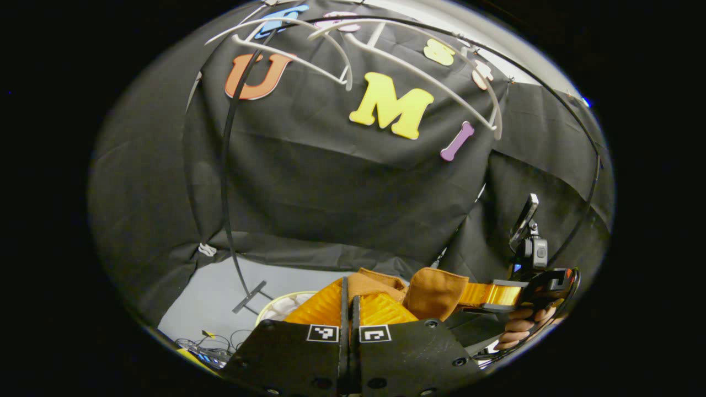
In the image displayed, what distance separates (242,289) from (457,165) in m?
1.449

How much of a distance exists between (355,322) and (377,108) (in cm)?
76.6

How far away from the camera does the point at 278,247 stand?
96.3cm

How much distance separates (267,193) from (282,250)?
45.2 centimetres

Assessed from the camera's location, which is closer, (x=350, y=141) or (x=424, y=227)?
(x=350, y=141)

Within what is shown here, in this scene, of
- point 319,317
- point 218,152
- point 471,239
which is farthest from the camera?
point 471,239

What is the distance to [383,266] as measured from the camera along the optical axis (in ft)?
3.653

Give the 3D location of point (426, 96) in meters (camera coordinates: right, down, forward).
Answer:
(0.332, -0.537, 0.608)

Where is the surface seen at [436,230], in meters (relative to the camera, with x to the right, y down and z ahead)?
(0.489, 0.187, 0.936)

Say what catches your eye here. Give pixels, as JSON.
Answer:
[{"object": "empty white hangers", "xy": [419, 71]}, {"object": "brown garment", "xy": [436, 292]}]

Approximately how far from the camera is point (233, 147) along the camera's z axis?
1.939 ft

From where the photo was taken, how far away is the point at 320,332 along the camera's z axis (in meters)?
0.058

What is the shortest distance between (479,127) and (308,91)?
0.837 metres

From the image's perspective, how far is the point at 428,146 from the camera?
72.7 centimetres

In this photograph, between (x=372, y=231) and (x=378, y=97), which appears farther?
(x=372, y=231)

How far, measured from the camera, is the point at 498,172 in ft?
2.234

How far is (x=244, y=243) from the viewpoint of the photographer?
90.1 cm

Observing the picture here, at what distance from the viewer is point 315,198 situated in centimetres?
79.0
